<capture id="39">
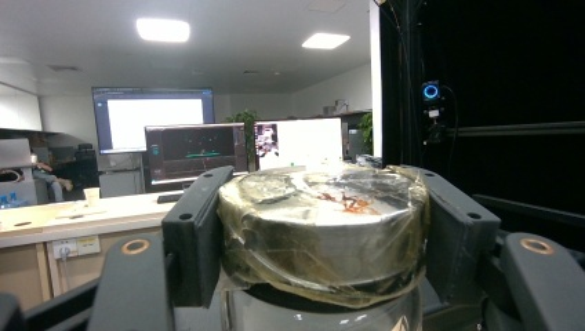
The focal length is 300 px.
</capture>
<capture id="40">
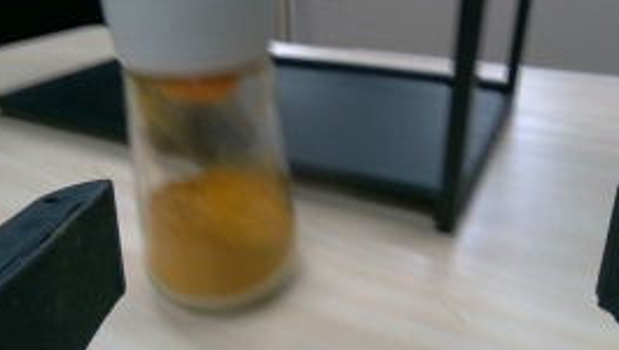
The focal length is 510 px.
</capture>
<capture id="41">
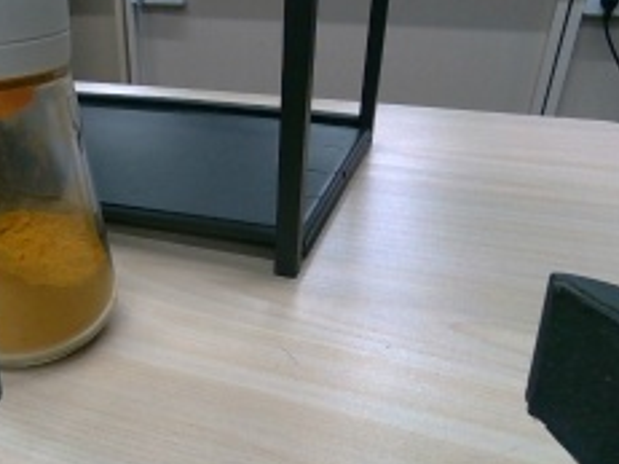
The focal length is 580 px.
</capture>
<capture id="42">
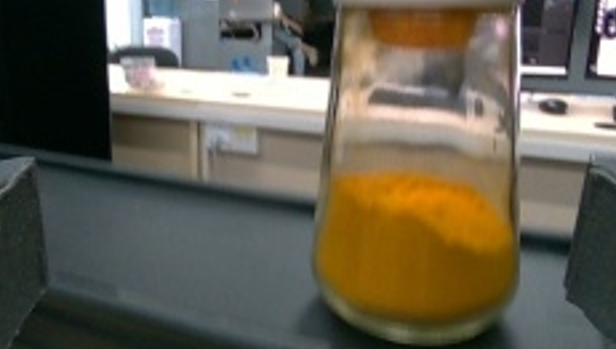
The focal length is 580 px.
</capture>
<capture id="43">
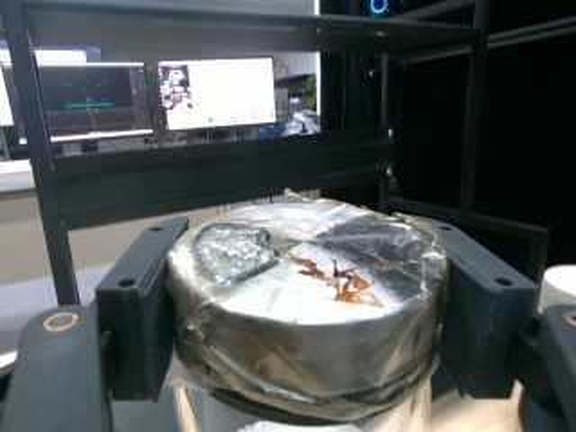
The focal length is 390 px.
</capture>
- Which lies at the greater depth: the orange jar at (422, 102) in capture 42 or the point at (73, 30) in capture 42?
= point at (73, 30) in capture 42
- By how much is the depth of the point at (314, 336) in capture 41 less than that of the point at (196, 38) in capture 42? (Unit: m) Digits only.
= 4.60
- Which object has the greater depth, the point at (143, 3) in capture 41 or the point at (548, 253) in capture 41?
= point at (143, 3) in capture 41
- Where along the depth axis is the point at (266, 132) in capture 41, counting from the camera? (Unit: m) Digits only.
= 0.41
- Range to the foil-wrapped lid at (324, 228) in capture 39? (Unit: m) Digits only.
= 0.07
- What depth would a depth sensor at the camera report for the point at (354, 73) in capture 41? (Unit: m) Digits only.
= 1.58
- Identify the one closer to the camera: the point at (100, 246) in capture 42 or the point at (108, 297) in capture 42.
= point at (108, 297) in capture 42
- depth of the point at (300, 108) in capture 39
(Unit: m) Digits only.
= 6.64
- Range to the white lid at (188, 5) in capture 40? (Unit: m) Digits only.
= 0.14
